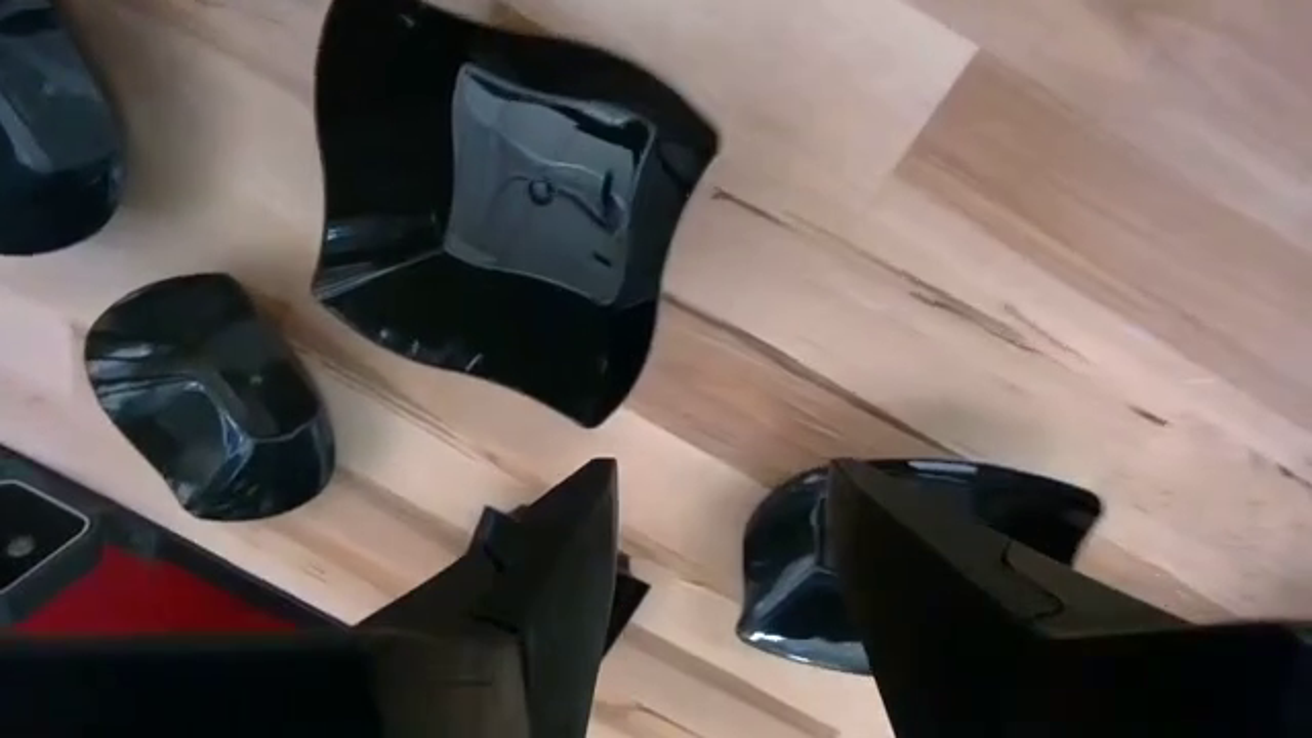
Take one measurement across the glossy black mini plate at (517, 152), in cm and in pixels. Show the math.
Physical size ≈ 9.3 cm
Opposite edges: (320, 145), (662, 261)
Size in the image = √((662 - 320)² + (261 - 145)²) = 361 px
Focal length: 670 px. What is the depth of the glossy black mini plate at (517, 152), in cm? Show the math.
Distance from the camera = focal length · physical size / size in the image = 670 · 9.3 / 361 = 17.3 cm
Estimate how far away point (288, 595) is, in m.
0.30
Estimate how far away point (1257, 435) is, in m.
0.17
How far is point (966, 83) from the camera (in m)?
0.15
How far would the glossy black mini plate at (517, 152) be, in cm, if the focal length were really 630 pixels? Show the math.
Distance from the camera = focal length · physical size / size in the image = 630 · 9.3 / 361 = 16.2 cm
